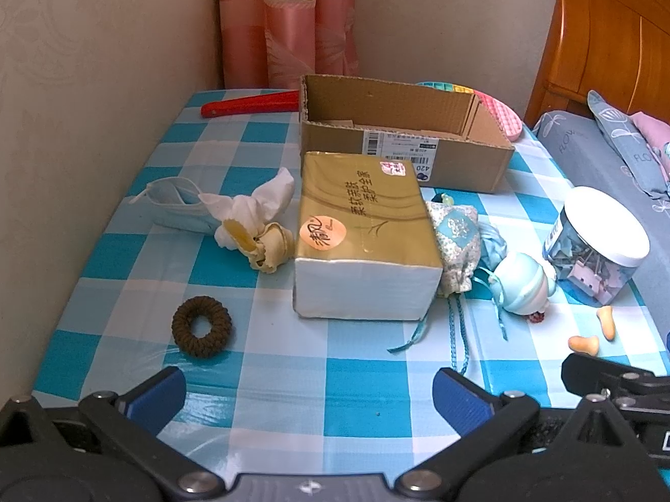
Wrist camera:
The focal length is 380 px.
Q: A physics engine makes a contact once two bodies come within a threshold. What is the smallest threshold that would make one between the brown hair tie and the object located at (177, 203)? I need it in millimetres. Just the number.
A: 66
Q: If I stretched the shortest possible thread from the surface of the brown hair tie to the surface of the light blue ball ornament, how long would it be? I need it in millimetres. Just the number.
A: 188
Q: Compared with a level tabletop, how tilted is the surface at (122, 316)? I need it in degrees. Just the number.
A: 0
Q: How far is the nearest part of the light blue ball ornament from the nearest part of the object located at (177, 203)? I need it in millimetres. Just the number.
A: 216
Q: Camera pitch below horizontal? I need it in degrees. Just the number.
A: 45
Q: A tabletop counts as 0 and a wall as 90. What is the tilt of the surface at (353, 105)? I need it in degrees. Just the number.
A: 89
